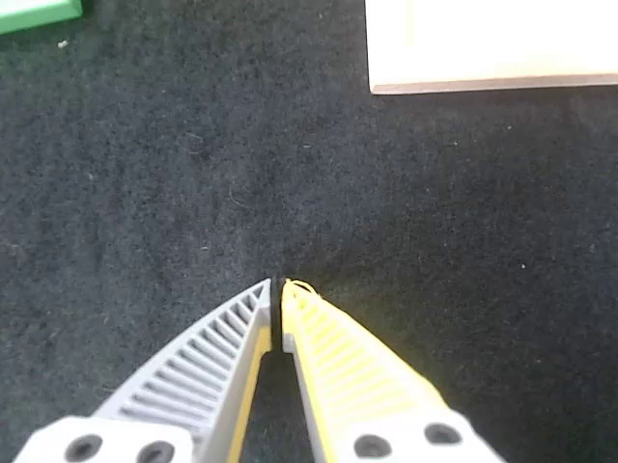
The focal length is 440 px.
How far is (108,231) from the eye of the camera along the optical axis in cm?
13.1

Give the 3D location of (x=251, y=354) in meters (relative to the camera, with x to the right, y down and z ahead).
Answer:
(-0.011, 0.030, 0.102)

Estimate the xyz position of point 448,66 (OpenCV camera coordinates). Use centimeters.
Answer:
(4.3, -4.6, 12.6)

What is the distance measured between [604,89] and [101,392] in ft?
0.563

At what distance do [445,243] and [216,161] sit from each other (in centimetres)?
7.1

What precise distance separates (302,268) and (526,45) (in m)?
0.091

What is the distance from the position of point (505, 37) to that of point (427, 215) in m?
0.055

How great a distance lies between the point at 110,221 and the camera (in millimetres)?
131

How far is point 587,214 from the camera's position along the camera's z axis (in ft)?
0.418

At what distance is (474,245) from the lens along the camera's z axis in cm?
12.7

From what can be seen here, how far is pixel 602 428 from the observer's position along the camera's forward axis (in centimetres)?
12.5

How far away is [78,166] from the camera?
0.132 metres

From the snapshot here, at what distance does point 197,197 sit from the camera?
0.130 metres

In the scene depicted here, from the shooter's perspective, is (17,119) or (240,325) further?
(17,119)

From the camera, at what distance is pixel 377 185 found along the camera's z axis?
129mm

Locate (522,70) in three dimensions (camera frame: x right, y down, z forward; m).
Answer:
(0.064, -0.044, 0.126)

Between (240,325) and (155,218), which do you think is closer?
(240,325)

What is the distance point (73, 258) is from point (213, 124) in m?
0.057

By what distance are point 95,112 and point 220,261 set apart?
0.059 meters

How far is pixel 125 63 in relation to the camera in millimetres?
133
